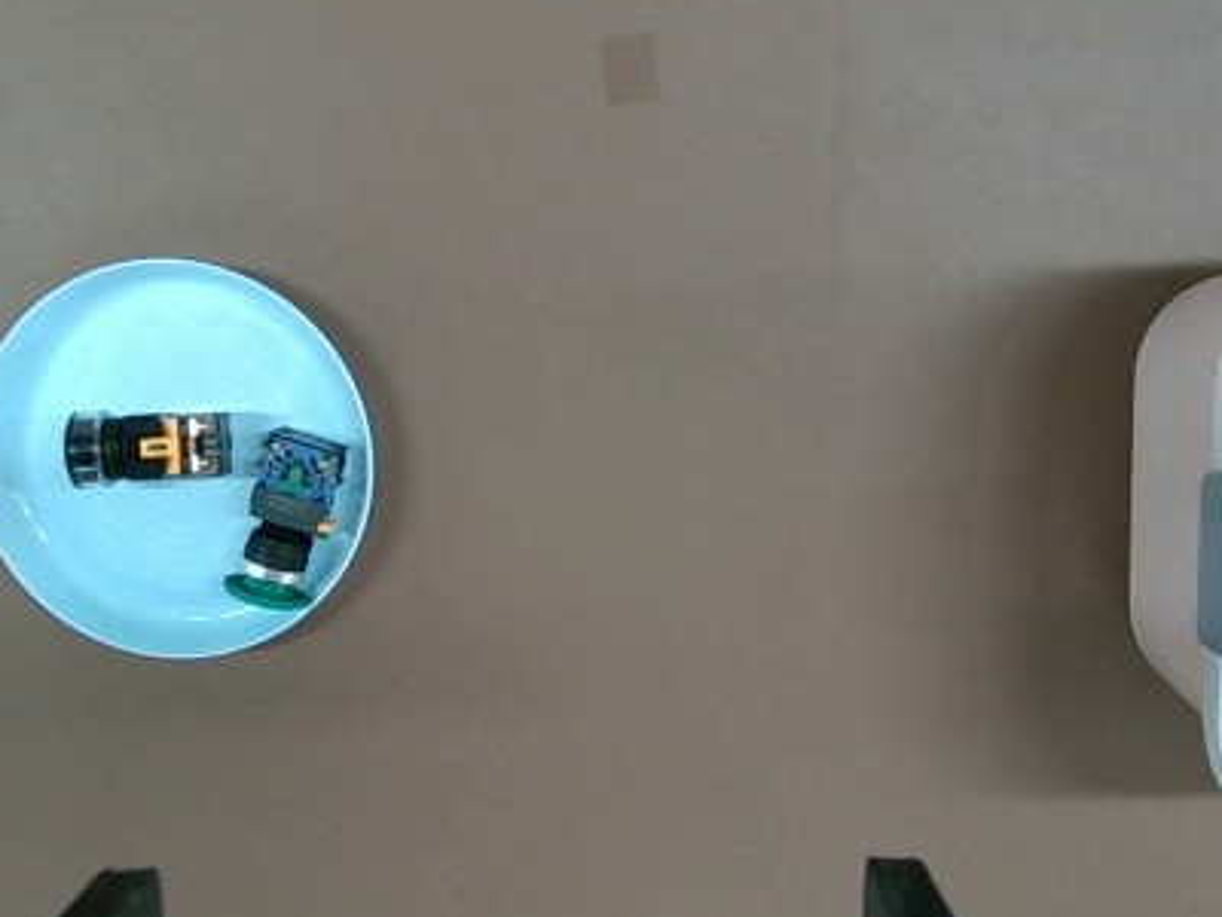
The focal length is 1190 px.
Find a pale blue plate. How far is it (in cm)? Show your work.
Pixel: (129, 563)
Opposite edges: (172, 261), (172, 655)
Size in the image = 655 - 261 = 394 px
True size ≈ 18.3 cm
Depth = focal length * true size / size in the image = 1190 * 18.3 / 394 = 55.3 cm
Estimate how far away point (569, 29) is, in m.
0.527
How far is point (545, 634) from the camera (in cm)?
56.5
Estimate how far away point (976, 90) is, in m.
0.530
